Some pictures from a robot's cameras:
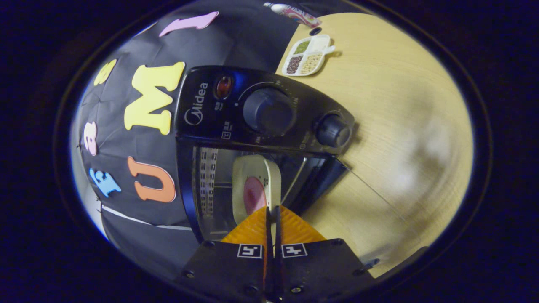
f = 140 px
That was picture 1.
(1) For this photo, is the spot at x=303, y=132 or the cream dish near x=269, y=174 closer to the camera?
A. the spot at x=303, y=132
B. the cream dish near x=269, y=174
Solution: A. the spot at x=303, y=132
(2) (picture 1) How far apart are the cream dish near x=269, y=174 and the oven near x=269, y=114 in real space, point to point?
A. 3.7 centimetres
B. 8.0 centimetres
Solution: B. 8.0 centimetres
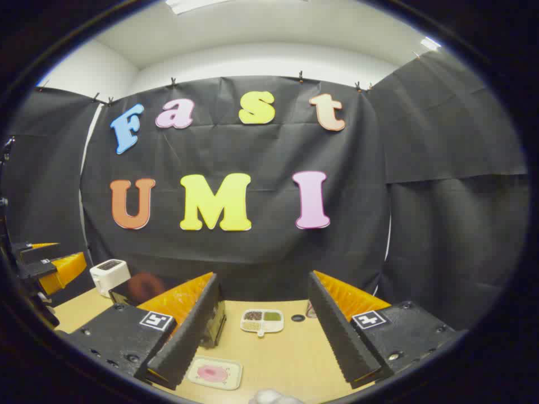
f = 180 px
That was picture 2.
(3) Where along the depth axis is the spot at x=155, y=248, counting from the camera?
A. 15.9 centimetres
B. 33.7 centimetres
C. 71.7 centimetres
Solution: C. 71.7 centimetres
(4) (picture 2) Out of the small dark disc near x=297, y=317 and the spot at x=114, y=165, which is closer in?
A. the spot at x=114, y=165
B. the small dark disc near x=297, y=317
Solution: B. the small dark disc near x=297, y=317
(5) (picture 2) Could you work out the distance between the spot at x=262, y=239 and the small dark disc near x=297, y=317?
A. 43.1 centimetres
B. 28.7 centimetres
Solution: A. 43.1 centimetres
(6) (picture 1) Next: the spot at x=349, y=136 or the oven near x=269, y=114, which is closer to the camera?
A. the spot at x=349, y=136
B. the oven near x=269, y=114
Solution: B. the oven near x=269, y=114
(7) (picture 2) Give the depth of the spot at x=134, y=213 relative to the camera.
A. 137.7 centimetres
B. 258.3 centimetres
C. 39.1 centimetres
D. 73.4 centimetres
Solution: D. 73.4 centimetres
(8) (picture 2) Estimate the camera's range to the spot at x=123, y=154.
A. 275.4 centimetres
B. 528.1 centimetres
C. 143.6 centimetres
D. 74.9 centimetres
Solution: D. 74.9 centimetres
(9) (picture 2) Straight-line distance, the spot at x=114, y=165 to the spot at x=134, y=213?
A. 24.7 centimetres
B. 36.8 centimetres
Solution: B. 36.8 centimetres
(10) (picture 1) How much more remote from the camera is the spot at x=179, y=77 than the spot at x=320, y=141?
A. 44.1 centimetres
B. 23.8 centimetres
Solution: B. 23.8 centimetres
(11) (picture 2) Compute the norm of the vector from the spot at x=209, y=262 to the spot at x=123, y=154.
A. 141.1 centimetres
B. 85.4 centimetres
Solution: B. 85.4 centimetres
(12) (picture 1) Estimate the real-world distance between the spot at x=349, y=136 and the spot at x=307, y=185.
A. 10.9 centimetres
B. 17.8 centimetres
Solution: A. 10.9 centimetres
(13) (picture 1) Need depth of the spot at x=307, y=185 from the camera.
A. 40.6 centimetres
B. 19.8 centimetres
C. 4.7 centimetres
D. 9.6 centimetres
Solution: B. 19.8 centimetres
